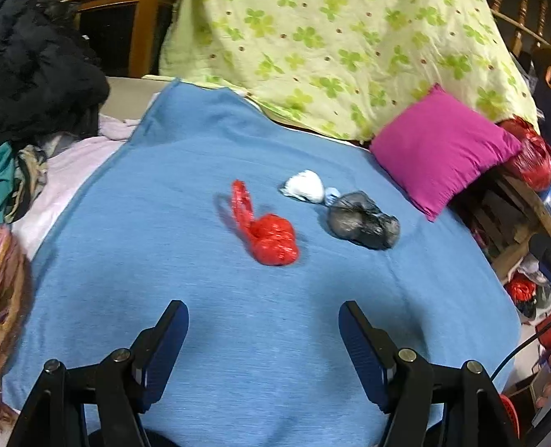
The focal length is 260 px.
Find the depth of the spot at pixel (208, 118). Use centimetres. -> 58.0cm
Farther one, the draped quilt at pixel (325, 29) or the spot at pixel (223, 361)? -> The draped quilt at pixel (325, 29)
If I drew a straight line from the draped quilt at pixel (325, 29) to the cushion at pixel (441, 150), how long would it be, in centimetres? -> 67.4cm
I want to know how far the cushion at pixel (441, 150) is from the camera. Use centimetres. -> 53.5cm
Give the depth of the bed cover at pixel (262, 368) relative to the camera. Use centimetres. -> 22.3cm
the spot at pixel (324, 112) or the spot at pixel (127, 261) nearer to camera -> The spot at pixel (127, 261)
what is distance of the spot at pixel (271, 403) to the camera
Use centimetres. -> 20.0cm
